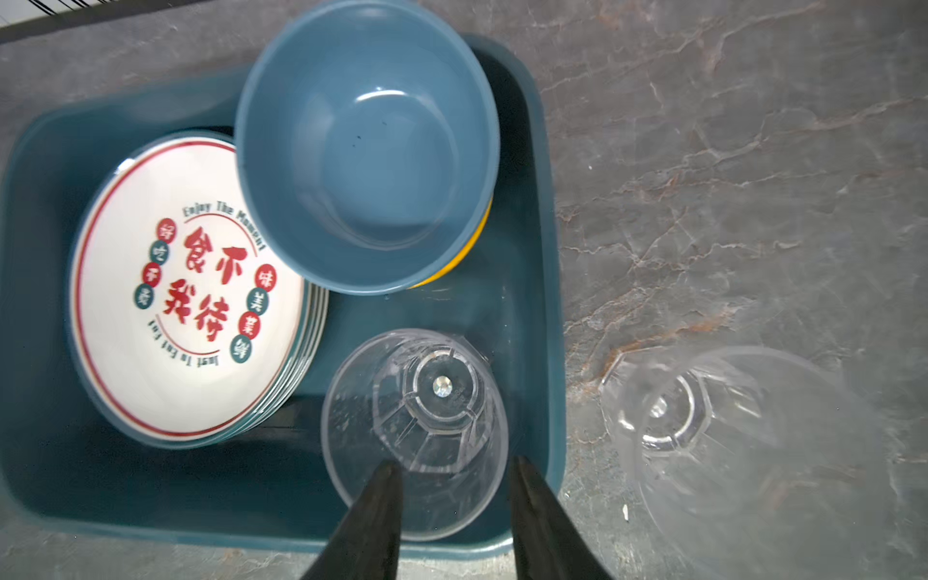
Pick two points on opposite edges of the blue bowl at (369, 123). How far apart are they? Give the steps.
Actual size ≈ 11.6 cm
Opposite edges: (237, 147), (499, 147)
Size in pixels = 499 − 237 = 262 px
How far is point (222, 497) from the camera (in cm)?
20.3
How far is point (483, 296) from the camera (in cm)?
22.6
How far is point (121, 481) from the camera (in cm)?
22.4
